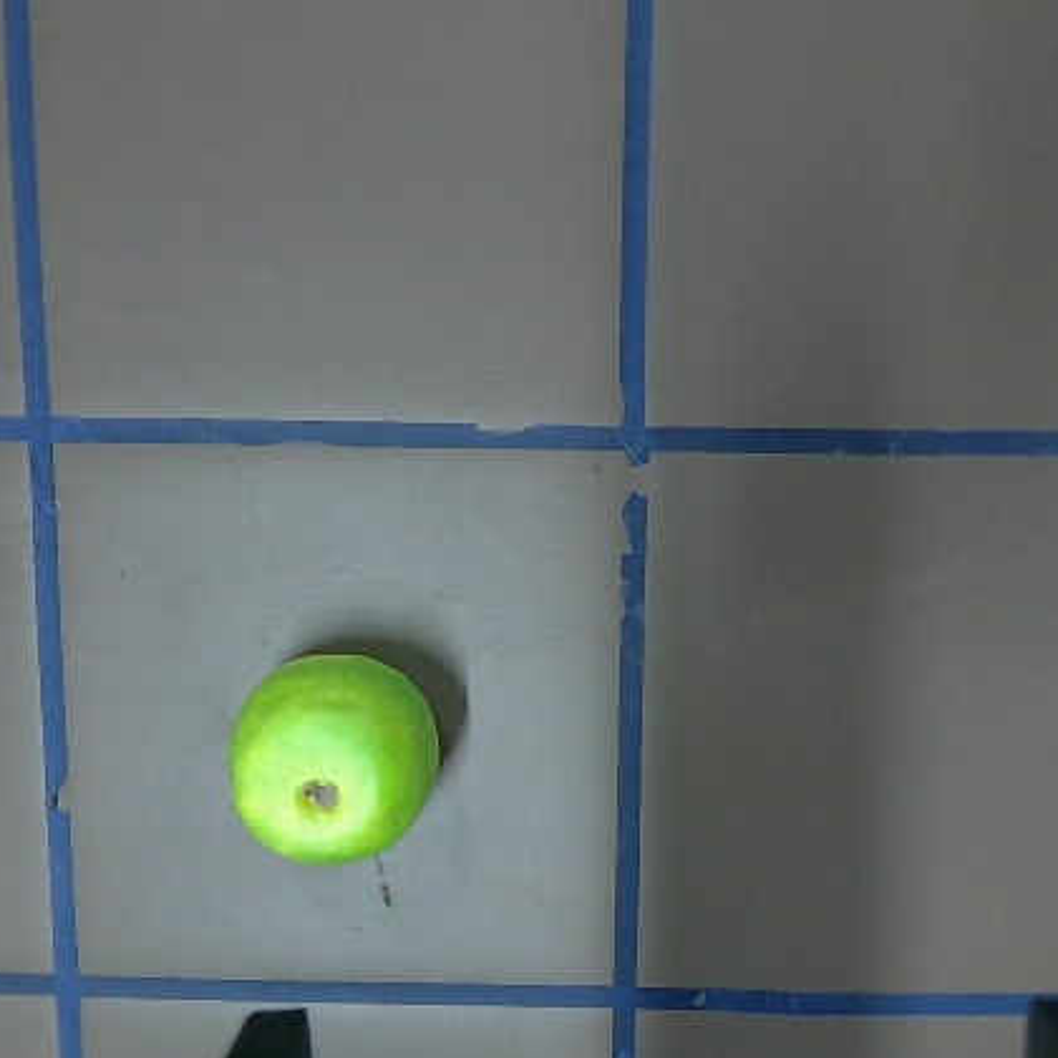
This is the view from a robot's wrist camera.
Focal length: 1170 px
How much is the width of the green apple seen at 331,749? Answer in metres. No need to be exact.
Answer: Roughly 0.08 metres.
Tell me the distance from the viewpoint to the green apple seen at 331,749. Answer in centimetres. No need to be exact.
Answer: Roughly 42 centimetres.
